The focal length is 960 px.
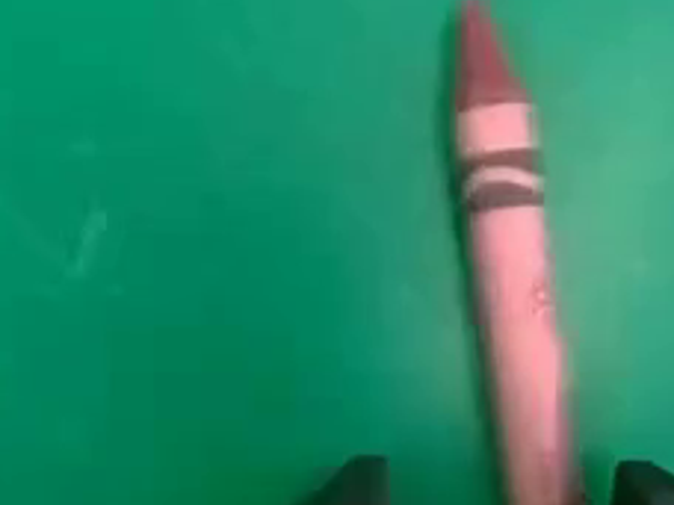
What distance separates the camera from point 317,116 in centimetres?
11.2

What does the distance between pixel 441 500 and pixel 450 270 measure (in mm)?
27

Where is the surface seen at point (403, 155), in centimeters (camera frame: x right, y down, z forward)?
(0.8, -1.1, 11.3)

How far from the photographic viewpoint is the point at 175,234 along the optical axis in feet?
0.356

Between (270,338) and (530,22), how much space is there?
48mm

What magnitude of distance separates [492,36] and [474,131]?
12 millimetres

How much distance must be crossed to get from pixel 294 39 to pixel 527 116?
0.028 m

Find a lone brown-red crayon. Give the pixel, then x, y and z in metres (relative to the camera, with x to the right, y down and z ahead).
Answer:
(515, 367), at (0.020, 0.013, 0.106)

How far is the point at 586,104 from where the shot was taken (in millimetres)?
116

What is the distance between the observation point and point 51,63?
0.109 meters

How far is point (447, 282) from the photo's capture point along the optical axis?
0.112m

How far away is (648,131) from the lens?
0.382 feet

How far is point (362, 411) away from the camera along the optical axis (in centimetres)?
10.9

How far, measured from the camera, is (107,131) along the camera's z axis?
0.109m

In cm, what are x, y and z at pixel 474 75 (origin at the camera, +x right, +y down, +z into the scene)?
(1.5, -2.0, 11.0)
